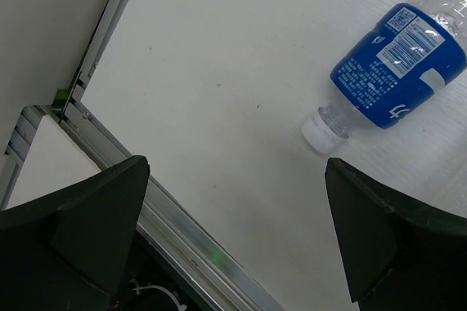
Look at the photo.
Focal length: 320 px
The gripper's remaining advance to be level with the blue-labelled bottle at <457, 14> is 0.135 m.
